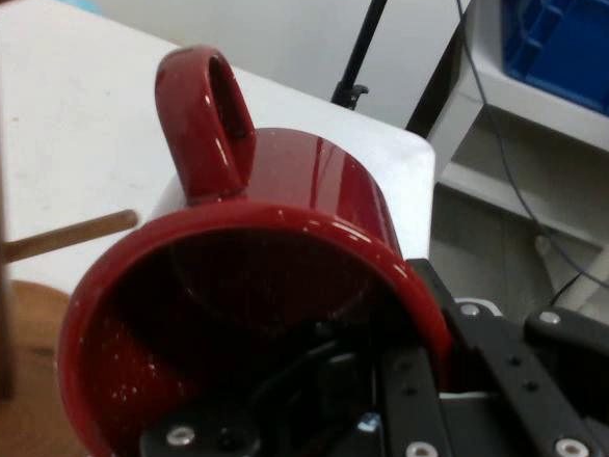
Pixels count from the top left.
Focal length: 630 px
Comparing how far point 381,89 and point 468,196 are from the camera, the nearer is point 381,89.
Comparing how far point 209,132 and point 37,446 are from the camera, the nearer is point 209,132.
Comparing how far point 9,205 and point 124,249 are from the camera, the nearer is point 124,249.
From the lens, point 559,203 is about 128.5cm away.
